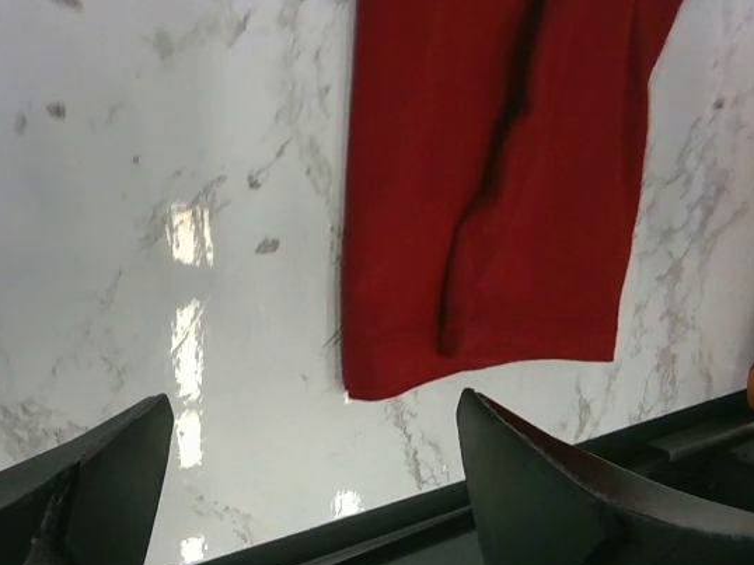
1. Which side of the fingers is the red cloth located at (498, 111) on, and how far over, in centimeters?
right by 8.5
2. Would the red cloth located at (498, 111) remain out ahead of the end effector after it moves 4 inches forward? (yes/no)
yes
